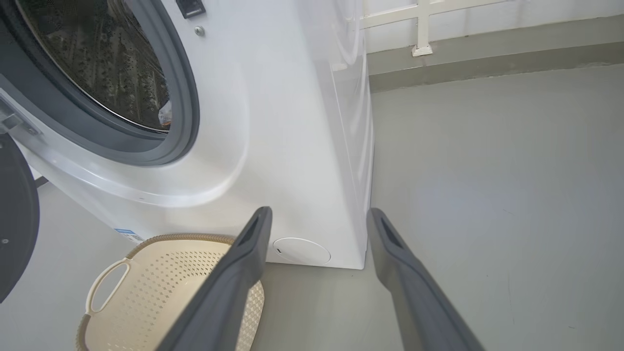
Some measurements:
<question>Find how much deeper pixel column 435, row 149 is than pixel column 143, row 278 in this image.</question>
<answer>17.4 cm</answer>
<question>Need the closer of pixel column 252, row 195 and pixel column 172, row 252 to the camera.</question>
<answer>Pixel column 252, row 195</answer>
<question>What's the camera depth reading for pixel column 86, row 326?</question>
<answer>37.0 cm</answer>
